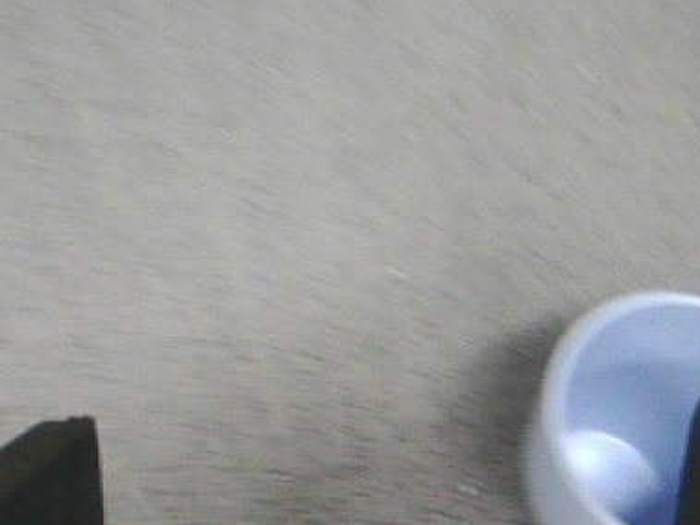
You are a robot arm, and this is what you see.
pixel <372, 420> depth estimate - 35.7 centimeters
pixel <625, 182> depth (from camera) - 40.4 centimeters
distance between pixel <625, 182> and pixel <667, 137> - 3.2 centimeters
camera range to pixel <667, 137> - 41.4 centimeters
